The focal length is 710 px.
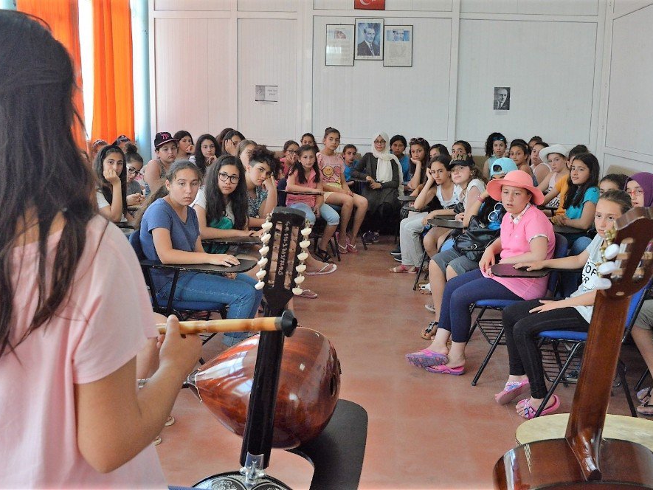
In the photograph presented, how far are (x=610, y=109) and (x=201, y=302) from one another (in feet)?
23.0

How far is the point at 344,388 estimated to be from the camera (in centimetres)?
352

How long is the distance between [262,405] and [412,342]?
3045 millimetres

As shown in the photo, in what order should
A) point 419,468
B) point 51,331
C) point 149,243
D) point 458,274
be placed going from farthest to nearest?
point 458,274
point 149,243
point 419,468
point 51,331

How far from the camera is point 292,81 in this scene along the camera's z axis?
30.9 ft

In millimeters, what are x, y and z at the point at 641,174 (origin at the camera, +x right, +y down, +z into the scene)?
(1906, -426, 4264)

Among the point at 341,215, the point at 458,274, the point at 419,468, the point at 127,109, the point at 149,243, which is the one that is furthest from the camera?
the point at 127,109

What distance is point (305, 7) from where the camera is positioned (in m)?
9.17

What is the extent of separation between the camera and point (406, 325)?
4650 mm

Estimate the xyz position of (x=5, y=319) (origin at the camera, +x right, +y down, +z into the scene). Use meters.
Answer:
(-0.39, 0.09, 0.86)

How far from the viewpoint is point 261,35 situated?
9.35 meters

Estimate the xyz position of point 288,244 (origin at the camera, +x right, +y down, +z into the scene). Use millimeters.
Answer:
(-73, -1, 1370)

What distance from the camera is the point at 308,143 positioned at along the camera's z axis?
26.0 feet

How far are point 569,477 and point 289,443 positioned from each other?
0.57 m

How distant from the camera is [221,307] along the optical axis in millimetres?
3545

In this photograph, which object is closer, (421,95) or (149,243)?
(149,243)

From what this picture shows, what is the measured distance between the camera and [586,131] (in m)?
9.23

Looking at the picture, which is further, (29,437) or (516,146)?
(516,146)

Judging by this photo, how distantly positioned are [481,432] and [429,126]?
6817mm

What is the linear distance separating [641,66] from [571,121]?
1.65m

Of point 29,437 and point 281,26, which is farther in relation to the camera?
point 281,26

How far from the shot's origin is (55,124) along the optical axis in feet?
2.88

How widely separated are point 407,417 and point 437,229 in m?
2.84
